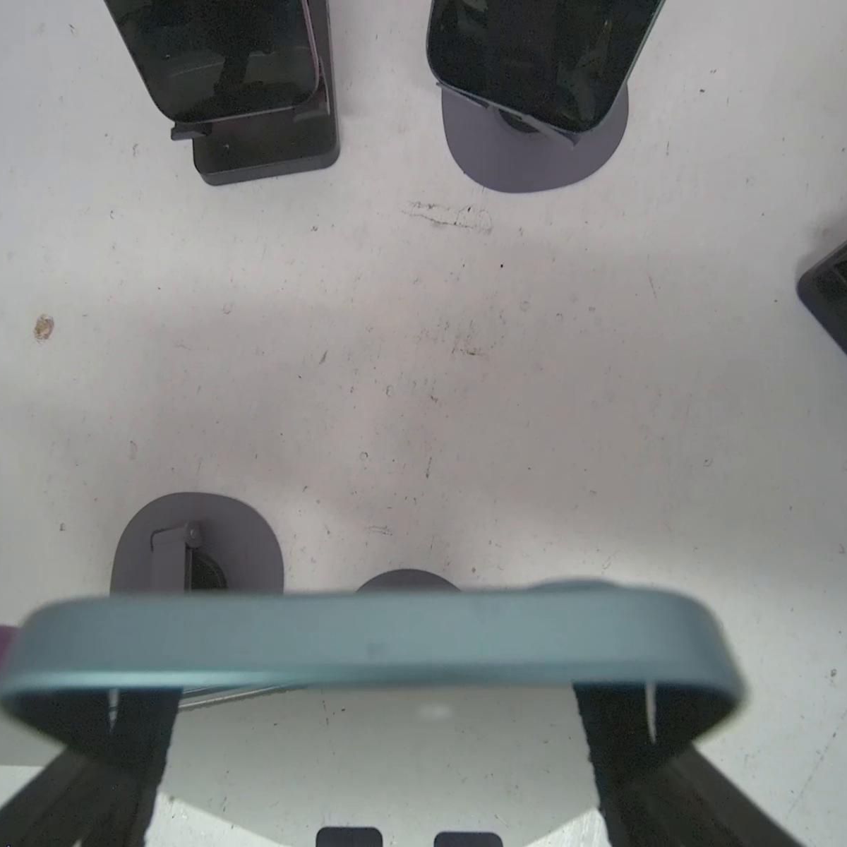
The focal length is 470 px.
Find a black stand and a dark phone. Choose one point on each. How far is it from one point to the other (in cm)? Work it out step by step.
Black stand: pixel (279, 142), depth ≈ 21.8 cm
Dark phone: pixel (222, 57), depth ≈ 17.7 cm
Difference in the image plane ≈ 1.5 cm
Depth difference = 21.8 − 17.7 = 4.1 cm
Straight-line distance = √(difference in the image plane² + depth difference²) = √(1.5² + 4.1²) = 4.4 cm
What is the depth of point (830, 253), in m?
0.199
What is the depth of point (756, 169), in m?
0.206
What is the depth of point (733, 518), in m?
0.195
